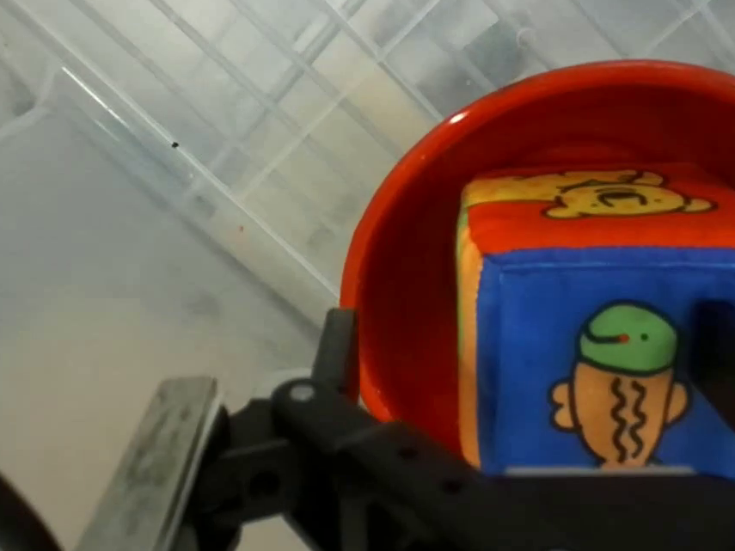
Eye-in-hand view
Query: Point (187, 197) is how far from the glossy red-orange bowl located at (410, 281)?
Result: around 4.0 inches
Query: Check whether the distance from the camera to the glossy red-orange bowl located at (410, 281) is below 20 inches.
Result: yes
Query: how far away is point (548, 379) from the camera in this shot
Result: around 6.0 inches
